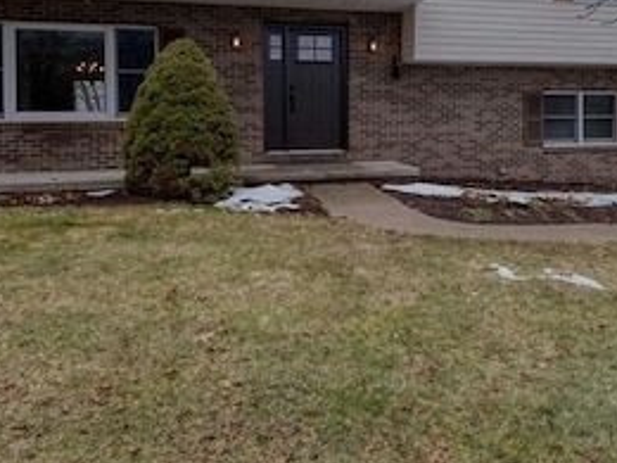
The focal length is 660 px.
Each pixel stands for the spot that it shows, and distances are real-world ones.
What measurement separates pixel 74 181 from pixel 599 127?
29.8ft

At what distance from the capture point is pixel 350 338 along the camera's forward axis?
157 inches

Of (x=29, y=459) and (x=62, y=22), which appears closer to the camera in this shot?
(x=29, y=459)

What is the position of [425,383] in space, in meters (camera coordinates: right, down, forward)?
(0.61, 0.75, 3.44)

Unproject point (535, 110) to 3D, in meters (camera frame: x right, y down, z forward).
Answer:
(4.07, -2.18, 11.36)

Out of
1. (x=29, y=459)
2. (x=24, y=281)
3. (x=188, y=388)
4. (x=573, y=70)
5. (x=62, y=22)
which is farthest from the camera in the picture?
(x=573, y=70)

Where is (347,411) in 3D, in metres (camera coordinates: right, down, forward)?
(0.20, 0.81, 3.17)

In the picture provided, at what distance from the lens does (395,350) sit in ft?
12.6

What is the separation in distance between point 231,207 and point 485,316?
154 inches

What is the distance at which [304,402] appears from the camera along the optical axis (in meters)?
3.26

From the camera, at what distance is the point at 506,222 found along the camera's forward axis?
744cm

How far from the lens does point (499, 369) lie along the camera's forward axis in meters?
3.60

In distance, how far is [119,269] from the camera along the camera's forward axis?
5.28m

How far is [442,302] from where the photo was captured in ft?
15.1

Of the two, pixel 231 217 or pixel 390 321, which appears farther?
pixel 231 217

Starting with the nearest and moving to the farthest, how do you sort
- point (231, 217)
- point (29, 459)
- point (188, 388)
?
point (29, 459) < point (188, 388) < point (231, 217)

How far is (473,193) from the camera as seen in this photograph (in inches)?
359

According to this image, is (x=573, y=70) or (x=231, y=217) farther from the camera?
(x=573, y=70)

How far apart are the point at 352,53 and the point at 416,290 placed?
6.51 m

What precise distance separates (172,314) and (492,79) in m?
8.51

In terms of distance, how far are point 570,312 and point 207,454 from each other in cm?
272

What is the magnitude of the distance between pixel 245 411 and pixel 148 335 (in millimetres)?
1098

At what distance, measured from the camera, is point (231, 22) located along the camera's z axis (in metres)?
9.88
